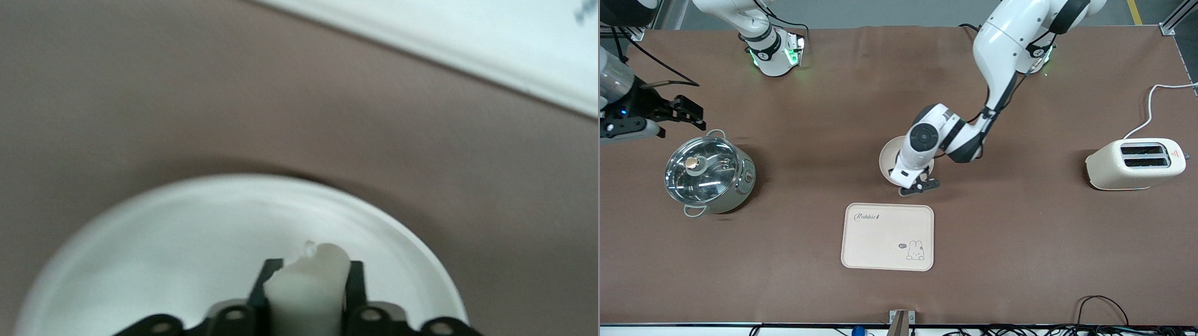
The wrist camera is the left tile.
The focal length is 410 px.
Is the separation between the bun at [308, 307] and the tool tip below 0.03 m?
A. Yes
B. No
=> B.
